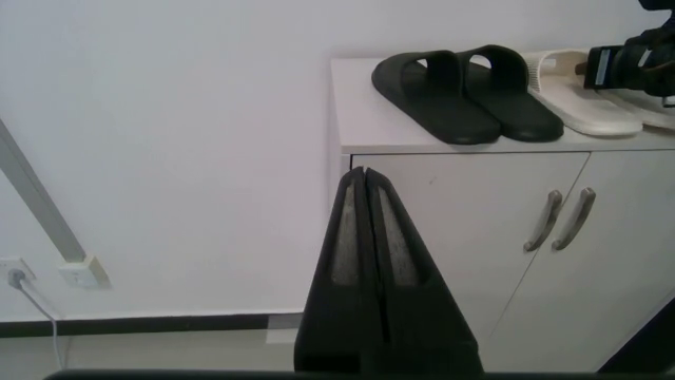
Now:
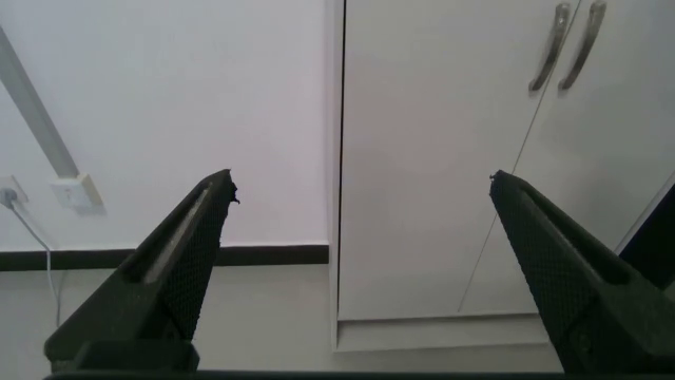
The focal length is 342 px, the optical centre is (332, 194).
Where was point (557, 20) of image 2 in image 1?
[549, 202]
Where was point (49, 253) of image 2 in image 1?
[54, 322]
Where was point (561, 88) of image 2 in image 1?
[555, 248]
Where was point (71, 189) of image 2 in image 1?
[78, 273]
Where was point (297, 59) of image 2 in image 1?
[300, 163]
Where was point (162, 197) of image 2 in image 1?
[167, 275]
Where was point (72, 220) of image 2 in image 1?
[78, 294]
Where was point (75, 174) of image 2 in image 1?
[82, 257]
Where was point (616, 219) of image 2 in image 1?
[604, 332]
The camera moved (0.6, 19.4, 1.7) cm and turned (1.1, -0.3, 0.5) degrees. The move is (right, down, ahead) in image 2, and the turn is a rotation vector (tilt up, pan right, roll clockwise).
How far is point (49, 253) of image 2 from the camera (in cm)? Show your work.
In image 1: (54, 322)
Lens distortion: small
With the camera's turn undone = (54, 322) rotated by (-1.1, 0.3, -0.5) degrees = (56, 331)
Parallax in y = 331 − 253 = 78 px
Pixels from centre = 331 − 194 = 137 px
Depth = (focal length × move down − pixels from centre × move ahead) ÷ parallax = (342 × 19.4 − 137 × 1.7) ÷ 78 = (6634.8 − 232.9) ÷ 78 = 6401.9 ÷ 78 = 82.1 cm
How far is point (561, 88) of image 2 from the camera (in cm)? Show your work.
In image 1: (555, 248)
Lens distortion: small
With the camera's turn undone = (555, 248) rotated by (-1.1, 0.3, -0.5) degrees = (559, 253)
Parallax in y = 253 − 88 = 165 px
Pixels from centre = 253 − 194 = 59 px
Depth = (focal length × move down − pixels from centre × move ahead) ÷ parallax = (342 × 19.4 − 59 × 1.7) ÷ 165 = (6634.8 − 100.3) ÷ 165 = 6534.5 ÷ 165 = 39.6 cm
